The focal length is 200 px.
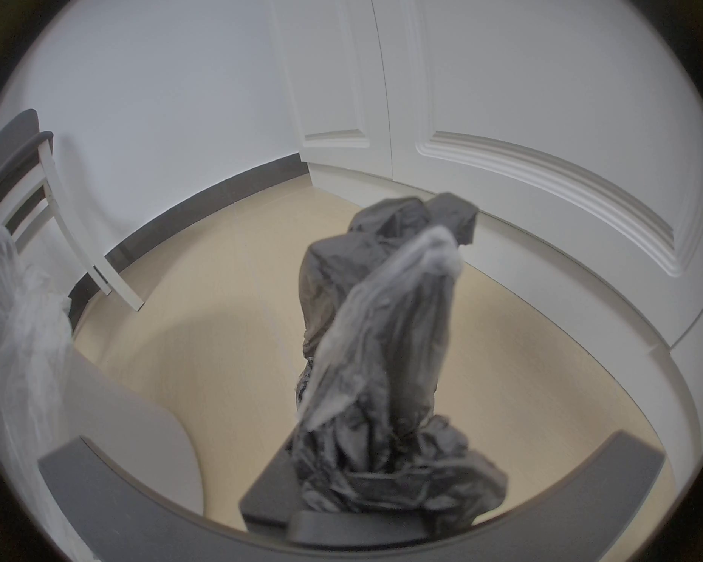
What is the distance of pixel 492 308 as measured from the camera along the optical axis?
0.655ft

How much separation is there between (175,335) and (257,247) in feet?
0.72

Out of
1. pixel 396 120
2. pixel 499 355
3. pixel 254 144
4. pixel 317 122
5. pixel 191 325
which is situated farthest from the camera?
pixel 254 144

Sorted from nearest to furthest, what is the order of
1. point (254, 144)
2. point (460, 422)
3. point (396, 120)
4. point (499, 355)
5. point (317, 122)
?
point (460, 422)
point (499, 355)
point (396, 120)
point (317, 122)
point (254, 144)

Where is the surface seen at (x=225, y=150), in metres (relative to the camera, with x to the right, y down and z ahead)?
(-0.438, -0.461, 0.535)

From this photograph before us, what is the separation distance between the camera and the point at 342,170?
15.88 inches

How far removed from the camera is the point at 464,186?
186 millimetres

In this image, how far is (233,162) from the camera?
57.3 cm

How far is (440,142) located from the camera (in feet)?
0.60

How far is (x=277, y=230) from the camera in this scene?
41.0 centimetres

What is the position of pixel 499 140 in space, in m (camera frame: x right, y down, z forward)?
(0.136, -0.129, 0.129)

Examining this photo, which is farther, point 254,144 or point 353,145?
point 254,144

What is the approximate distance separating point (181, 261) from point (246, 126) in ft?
1.68

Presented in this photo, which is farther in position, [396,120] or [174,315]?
[174,315]

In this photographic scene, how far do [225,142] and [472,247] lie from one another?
0.79 m

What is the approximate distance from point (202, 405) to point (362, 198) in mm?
440

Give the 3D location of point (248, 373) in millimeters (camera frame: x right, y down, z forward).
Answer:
(-111, 100, 183)

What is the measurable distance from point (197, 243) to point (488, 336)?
0.66 metres

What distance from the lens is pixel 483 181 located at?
163mm

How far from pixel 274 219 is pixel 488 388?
1.686 ft

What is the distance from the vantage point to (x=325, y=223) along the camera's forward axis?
1.293ft

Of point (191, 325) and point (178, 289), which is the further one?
point (178, 289)

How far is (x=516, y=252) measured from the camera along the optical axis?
0.18 metres
